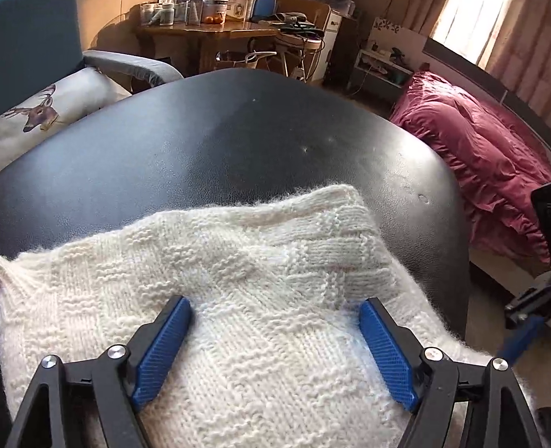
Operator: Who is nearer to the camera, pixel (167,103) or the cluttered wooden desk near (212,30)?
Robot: It's pixel (167,103).
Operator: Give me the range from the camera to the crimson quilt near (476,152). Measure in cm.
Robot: The depth is 62.8cm.
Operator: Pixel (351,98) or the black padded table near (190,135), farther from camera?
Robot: Pixel (351,98) is farther.
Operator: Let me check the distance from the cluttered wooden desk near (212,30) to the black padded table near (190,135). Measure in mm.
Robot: My estimate is 760mm.
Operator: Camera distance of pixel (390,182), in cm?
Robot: Its depth is about 31.4cm.
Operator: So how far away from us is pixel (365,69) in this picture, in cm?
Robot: Somewhere near 203.7cm.
